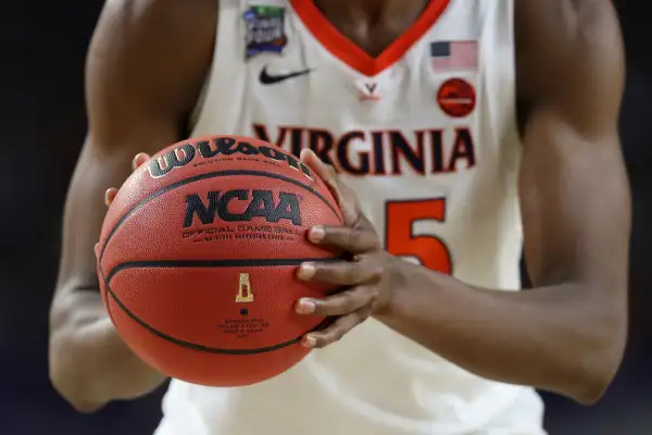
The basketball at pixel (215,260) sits 1.4 m from the camera.
